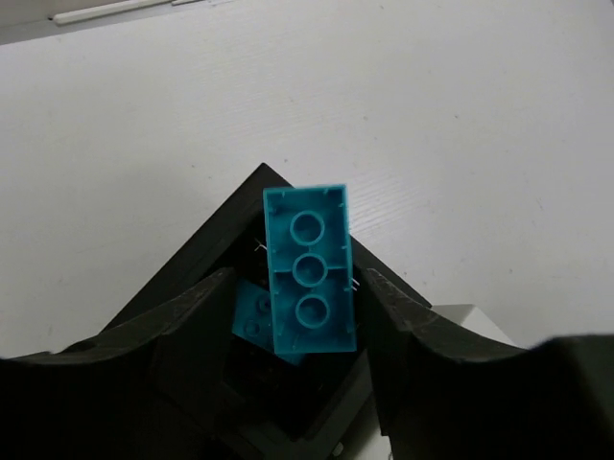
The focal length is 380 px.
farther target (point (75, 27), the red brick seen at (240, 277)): Can't see any red brick
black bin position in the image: (219, 235)
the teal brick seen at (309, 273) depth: 0.145 meters
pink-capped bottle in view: No
